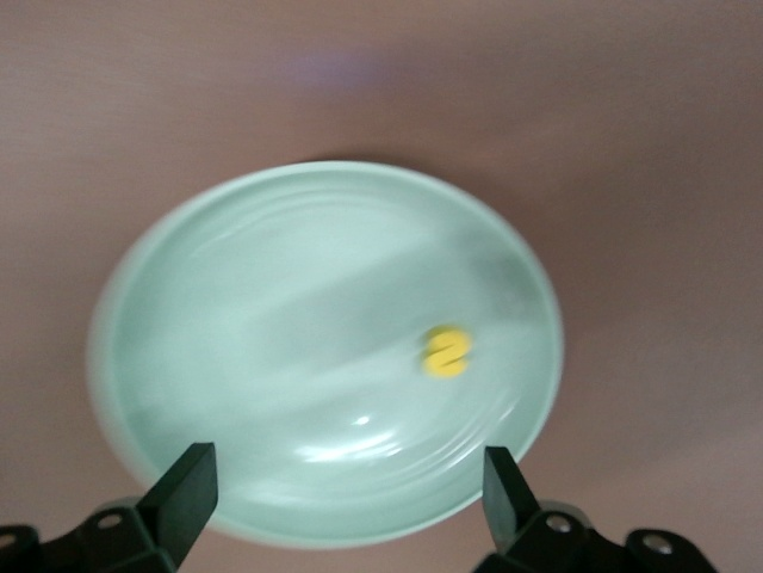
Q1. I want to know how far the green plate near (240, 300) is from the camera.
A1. 20.1 cm

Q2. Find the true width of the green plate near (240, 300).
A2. 21.5 cm

